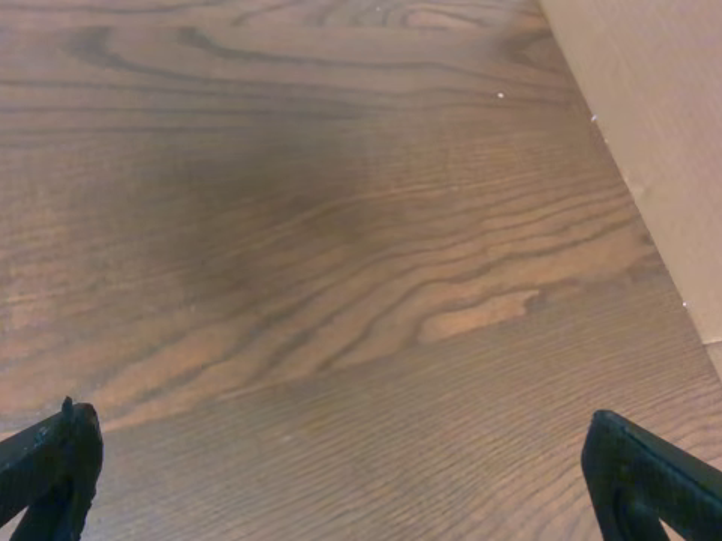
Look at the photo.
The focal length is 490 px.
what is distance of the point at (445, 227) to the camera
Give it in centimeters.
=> 40.3
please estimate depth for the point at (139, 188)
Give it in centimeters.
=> 32.5
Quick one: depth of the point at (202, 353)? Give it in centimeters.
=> 30.4
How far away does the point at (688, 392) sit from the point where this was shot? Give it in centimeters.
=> 43.4
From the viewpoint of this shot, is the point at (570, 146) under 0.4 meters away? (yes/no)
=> No
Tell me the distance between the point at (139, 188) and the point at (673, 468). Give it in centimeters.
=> 33.1
